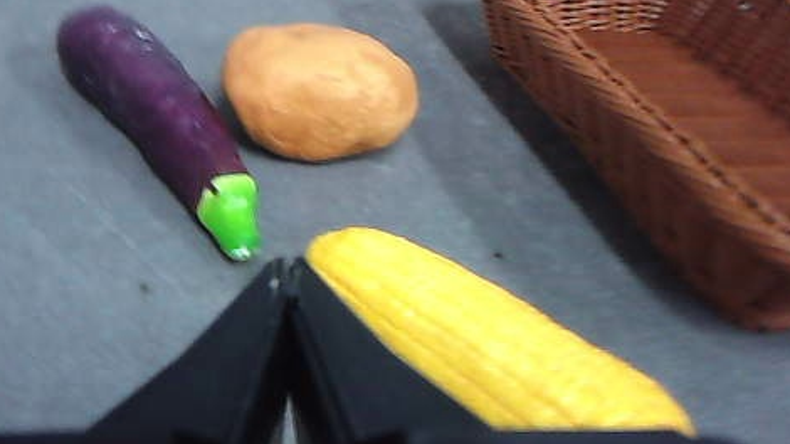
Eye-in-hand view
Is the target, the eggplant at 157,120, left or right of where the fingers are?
left
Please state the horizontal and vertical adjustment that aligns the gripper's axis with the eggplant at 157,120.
0.054 m left / 0.035 m down
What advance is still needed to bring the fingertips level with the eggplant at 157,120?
0.182 m
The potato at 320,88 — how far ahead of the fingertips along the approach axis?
0.196 m
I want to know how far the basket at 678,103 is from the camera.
0.445 m
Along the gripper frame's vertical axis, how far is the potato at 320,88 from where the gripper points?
0.026 m down
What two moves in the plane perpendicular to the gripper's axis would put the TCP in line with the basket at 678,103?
0.227 m right / 0.070 m down
